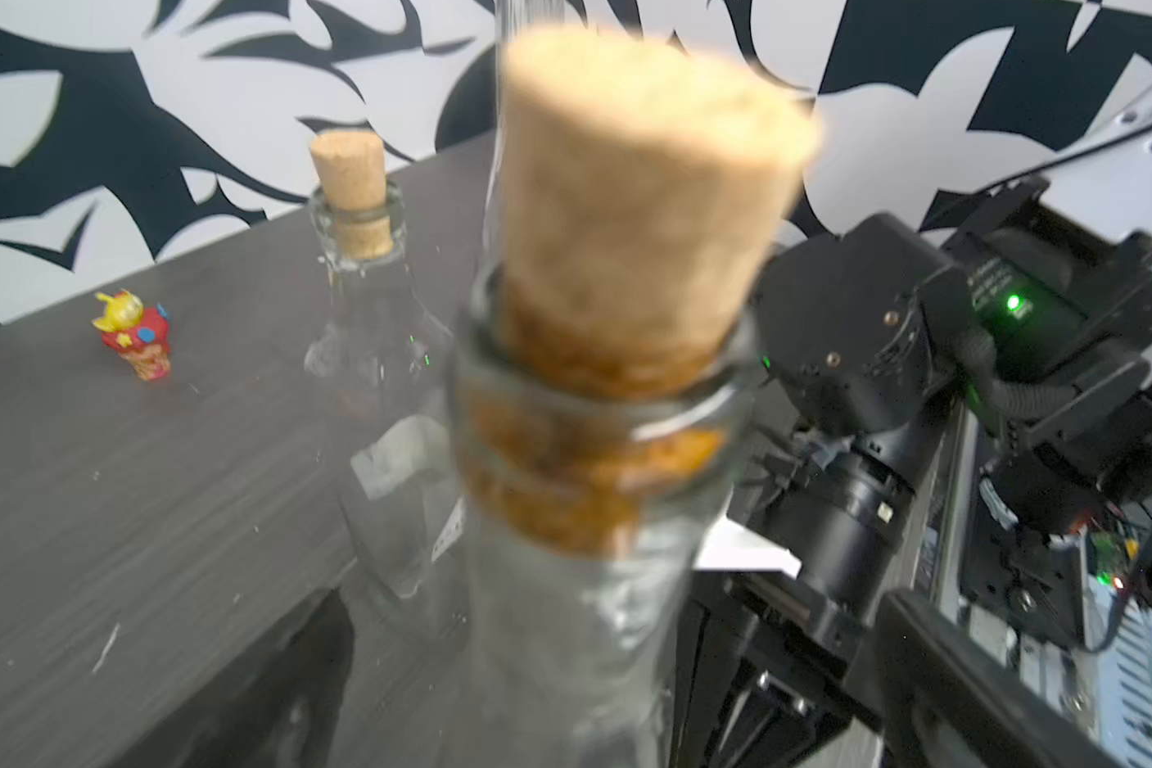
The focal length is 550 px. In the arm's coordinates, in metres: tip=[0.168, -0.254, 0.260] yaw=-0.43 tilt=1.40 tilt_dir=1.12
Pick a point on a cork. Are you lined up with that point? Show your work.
Cork: pixel (349, 151)
Spot straight below the gripper: below the image
Gap right in the image ≈ -0.082 m
Gap up in the image ≈ 0.121 m
Image right, in the arm's axes = (cos(yaw), sin(yaw)) = (cos(-0.43), sin(-0.43)) = (0.909, -0.417)
Image up, in the arm's axes = (-sin(yaw), cos(yaw)) = (0.417, 0.909)
Move = gap right × image right + gap up × image up = -0.082 × (0.909, -0.417) + 0.121 × (0.417, 0.909) = (-0.024, 0.144) m
New position = tip + move = (0.168, -0.254) + (-0.024, 0.144) = (0.144, -0.110) m
Length of the move = √((-0.024)² + 0.144²) = 0.146 m
Lined up (within 0.02 m)? 0.146 ≥ 0.02, so no
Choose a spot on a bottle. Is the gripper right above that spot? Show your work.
Bottle: pixel (376, 359)
Spot straight below the gripper: below the image
Gap right in the image ≈ -0.081 m
Gap up in the image ≈ 0.111 m
Image right, in the arm's axes = (cos(yaw), sin(yaw)) = (cos(-0.43), sin(-0.43)) = (0.909, -0.417)
Image up, in the arm's axes = (-sin(yaw), cos(yaw)) = (0.417, 0.909)
Move = gap right × image right + gap up × image up = -0.081 × (0.909, -0.417) + 0.111 × (0.417, 0.909) = (-0.027, 0.135) m
New position = tip + move = (0.168, -0.254) + (-0.027, 0.135) = (0.141, -0.119) m
Length of the move = √((-0.027)² + 0.135²) = 0.138 m
Lined up (within 0.02 m)? 0.138 ≥ 0.02, so no
